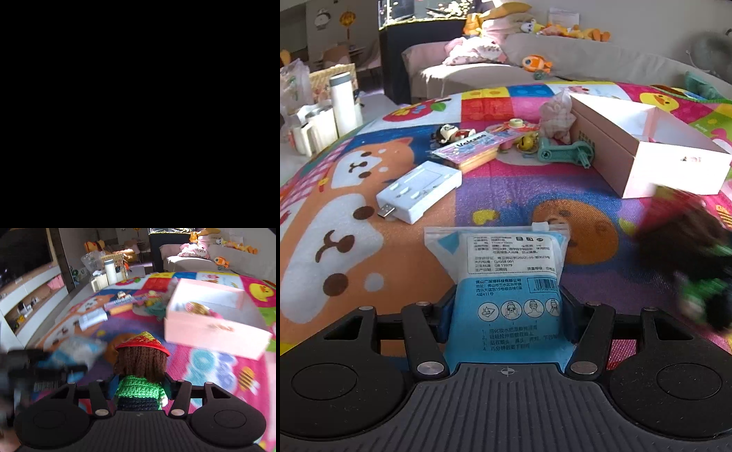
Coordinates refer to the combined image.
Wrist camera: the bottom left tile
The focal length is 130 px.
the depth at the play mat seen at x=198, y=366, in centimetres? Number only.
19
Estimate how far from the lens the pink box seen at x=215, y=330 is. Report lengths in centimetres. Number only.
18
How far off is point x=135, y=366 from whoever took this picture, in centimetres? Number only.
12
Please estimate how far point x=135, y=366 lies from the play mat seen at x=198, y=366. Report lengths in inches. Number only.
5
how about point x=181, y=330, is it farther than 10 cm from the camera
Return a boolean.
True
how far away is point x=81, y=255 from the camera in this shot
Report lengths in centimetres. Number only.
283
